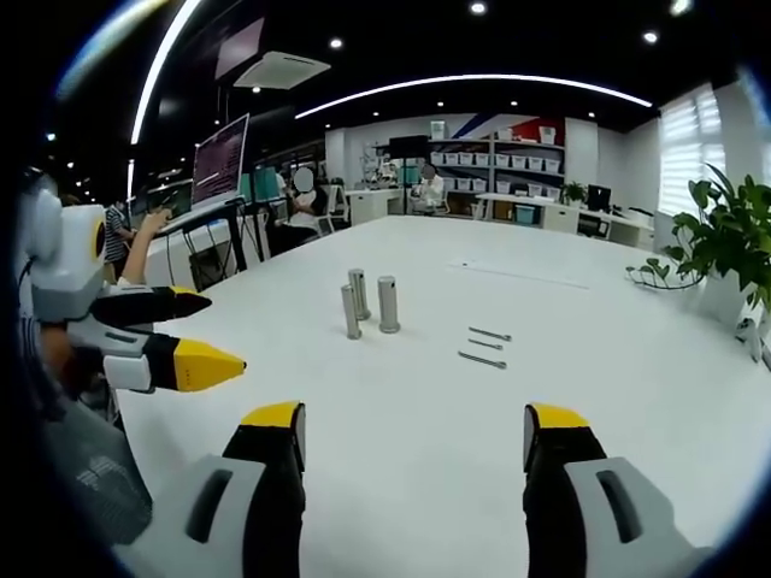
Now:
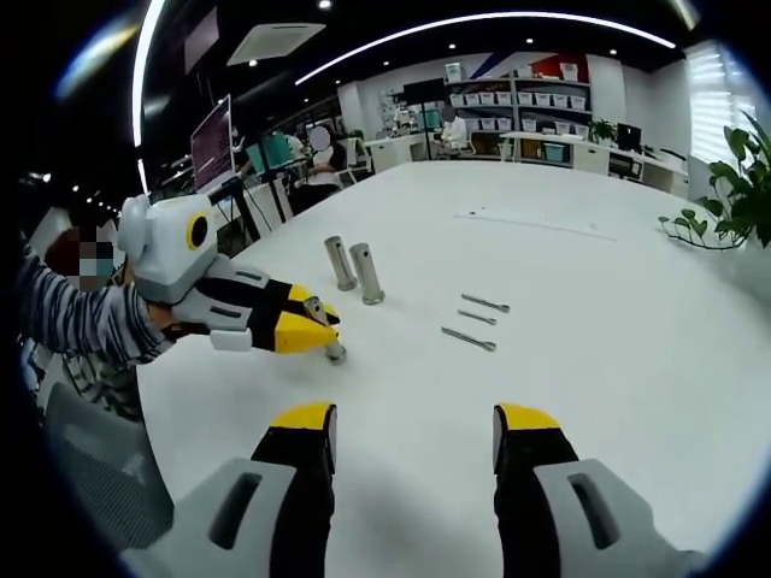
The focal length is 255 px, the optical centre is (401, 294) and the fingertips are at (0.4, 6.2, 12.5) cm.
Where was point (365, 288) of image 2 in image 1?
[384, 318]
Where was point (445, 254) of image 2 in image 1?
[447, 296]
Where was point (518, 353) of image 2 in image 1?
[525, 370]
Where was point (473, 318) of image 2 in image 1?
[482, 345]
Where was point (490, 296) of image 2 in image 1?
[494, 329]
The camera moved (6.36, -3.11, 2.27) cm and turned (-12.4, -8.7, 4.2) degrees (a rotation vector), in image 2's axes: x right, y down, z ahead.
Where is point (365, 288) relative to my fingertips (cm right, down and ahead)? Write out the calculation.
Same point in image 1: (384, 318)
Lens distortion: small
Without the rotation = (384, 318) rotated by (12.4, 8.7, -4.2) degrees = (423, 262)
Parallax in x = 423 - 365 = 58 px
Pixels from centre = 423 - 401 = 22 px
Depth = (focal length * move right - pixels from centre * move ahead) / parallax = (255 * 6.36 - 22 * 2.27) / 58 = (1621.8 - 49.94) / 58 = 1571.86 / 58 = 27.1 cm
Right of the camera = (x - centre x) * depth / focal length = (365 - 401) * 27.1 / 255 = -3.8 cm
Down from the camera = (y - centre y) * depth / focal length = (288 - 294) * 27.1 / 255 = -0.6 cm
From the fingertips = (right, down, depth) - fingertips = (-3.8, -0.6, 27.1) - (0.4, 6.2, 12.5) = (-4.2, -6.8, 14.6) cm
Between the fingers? no
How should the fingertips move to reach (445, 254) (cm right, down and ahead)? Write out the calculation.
Same point in image 1: (447, 296)
Lens distortion: small
Without the rotation = (447, 296) rotated by (12.4, 8.7, -4.2) degrees = (488, 234)
Parallax in x = 488 - 445 = 43 px
Pixels from centre = 488 - 401 = 87 px
Depth = (focal length * move right - pixels from centre * move ahead) / parallax = (255 * 6.36 - 87 * 2.27) / 43 = (1621.8 - 197.49) / 43 = 1424.31 / 43 = 33.1 cm
Right of the camera = (x - centre x) * depth / focal length = (445 - 401) * 33.1 / 255 = 5.7 cm
Down from the camera = (y - centre y) * depth / focal length = (254 - 294) * 33.1 / 255 = -5.2 cm
From the fingertips = (right, down, depth) - fingertips = (5.7, -5.2, 33.1) - (0.4, 6.2, 12.5) = (5.3, -11.4, 20.6) cm
Between the fingers? no
